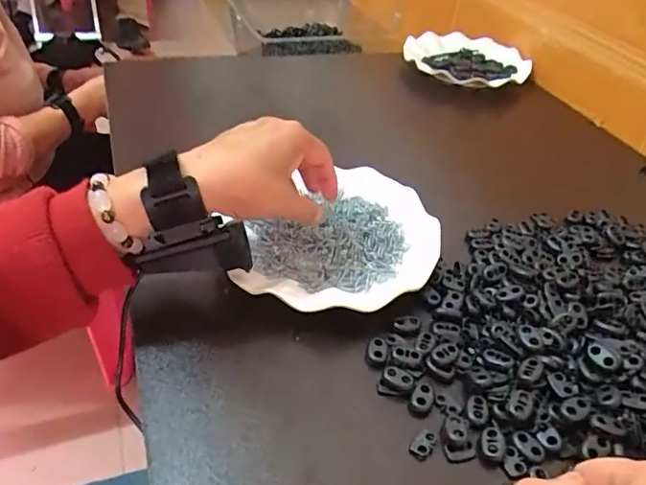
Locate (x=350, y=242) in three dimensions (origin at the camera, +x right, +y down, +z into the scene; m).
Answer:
(0.022, 0.000, 0.430)

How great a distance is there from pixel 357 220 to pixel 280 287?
10.7cm

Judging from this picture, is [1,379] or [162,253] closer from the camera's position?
[162,253]

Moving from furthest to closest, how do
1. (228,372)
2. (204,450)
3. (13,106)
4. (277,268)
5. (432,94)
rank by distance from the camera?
(13,106) > (432,94) > (277,268) > (228,372) > (204,450)

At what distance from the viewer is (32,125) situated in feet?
2.676

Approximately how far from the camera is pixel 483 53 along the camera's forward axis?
2.600 feet

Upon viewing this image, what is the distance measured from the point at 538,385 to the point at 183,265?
24.4 cm

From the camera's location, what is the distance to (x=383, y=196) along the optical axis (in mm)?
475

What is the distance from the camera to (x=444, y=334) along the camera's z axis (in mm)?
379

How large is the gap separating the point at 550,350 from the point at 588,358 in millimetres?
24

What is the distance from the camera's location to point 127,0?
2.413 metres

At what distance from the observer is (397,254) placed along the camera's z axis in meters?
0.428

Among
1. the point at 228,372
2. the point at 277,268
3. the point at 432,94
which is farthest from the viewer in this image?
the point at 432,94

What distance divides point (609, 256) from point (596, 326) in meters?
0.116

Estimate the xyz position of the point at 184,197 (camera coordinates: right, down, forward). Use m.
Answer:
(-0.085, -0.027, 0.326)

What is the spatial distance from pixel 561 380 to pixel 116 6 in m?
2.595

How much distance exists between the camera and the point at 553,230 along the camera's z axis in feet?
1.569

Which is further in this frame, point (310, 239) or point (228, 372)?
point (310, 239)

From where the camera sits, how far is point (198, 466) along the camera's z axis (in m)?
0.299

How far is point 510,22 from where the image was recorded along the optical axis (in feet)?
2.625

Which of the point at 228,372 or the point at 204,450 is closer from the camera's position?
the point at 204,450

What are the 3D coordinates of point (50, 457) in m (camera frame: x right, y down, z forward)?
(-0.543, 0.428, 1.061)

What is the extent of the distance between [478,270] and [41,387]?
3.675 feet
